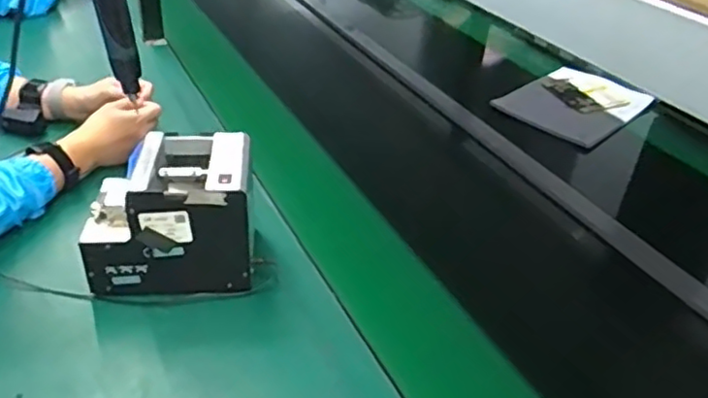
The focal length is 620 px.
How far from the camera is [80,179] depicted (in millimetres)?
901

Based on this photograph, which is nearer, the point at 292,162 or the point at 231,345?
the point at 231,345

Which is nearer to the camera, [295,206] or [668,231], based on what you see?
[668,231]

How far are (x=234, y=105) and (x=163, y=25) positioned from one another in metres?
0.244

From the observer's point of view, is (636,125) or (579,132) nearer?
(579,132)

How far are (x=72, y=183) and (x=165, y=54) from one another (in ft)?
2.052

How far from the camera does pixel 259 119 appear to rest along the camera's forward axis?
1.578m

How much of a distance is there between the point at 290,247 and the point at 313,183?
820 millimetres

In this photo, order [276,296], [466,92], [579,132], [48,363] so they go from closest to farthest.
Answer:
[48,363] < [276,296] < [579,132] < [466,92]

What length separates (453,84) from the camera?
2411 millimetres

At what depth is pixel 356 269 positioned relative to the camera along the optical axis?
1.604 m

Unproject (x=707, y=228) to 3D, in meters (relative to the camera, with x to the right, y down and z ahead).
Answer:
(0.783, 0.066, 1.383)

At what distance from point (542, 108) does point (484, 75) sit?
1.008 metres

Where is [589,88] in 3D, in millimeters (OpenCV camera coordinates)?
(519, -243, 1377)

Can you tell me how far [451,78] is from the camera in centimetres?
243.3

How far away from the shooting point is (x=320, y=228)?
165.7cm

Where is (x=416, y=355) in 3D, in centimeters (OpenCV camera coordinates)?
(15.3, 38.4, 152.9)

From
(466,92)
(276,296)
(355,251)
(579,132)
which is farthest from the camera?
(466,92)

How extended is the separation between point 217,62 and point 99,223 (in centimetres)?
90.9

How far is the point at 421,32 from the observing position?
2734mm

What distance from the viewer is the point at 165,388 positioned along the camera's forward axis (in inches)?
24.90

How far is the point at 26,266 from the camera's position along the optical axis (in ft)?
2.610

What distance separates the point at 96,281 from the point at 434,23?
2196 mm
